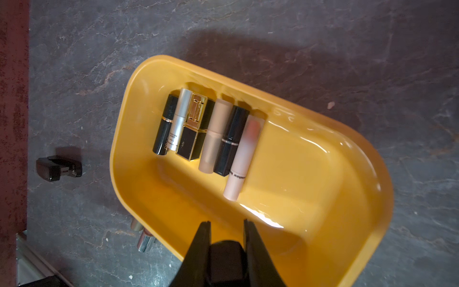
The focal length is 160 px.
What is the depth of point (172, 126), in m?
0.21
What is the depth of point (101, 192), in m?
0.31
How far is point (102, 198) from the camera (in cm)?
31.2
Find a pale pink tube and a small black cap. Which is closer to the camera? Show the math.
Pale pink tube: pixel (254, 124), depth ≈ 17.3 cm
Small black cap: pixel (172, 99), depth ≈ 21.0 cm
Compare the depths: 17.3 < 21.0
Closer: pale pink tube
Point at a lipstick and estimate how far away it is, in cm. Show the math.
Position in the image: (160, 150)
Endpoints: (158, 154), (173, 95)
Apparent size = √((173 − 158)² + (154 − 95)²) = 61 px
Real size ≈ 7.9 cm
Depth = focal length × real size ÷ apparent size = 160 × 7.9 ÷ 61 = 20.7 cm
